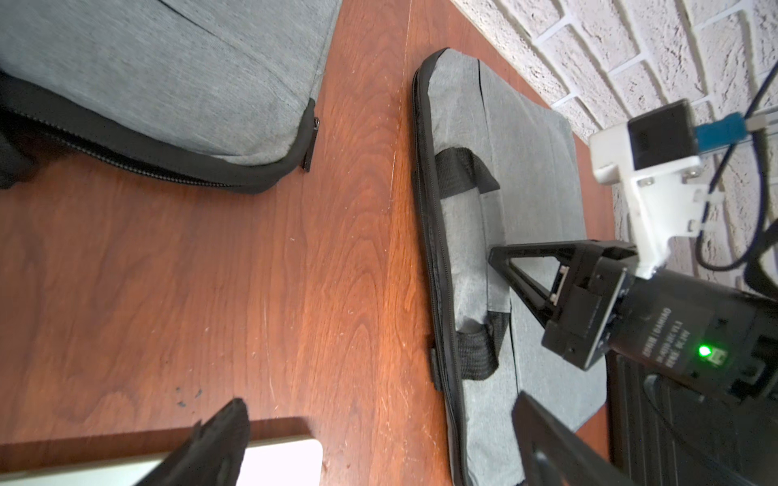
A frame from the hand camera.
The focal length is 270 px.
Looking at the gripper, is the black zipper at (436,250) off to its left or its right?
right
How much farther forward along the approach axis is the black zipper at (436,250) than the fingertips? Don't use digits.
six inches
